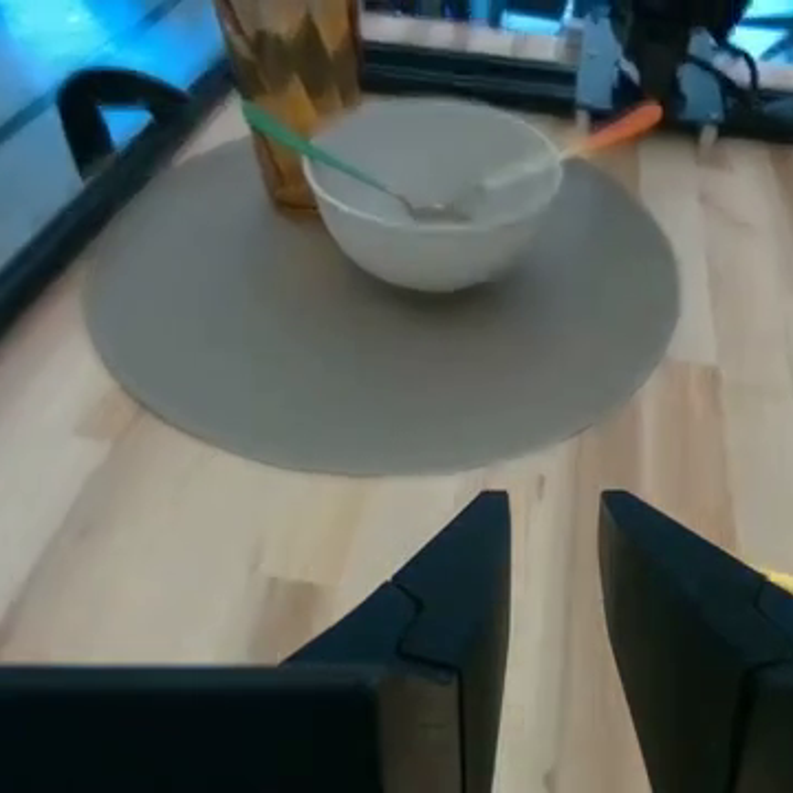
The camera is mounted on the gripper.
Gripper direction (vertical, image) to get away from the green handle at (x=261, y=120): down.
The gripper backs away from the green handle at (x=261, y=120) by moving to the right.
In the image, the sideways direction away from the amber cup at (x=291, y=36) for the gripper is right.
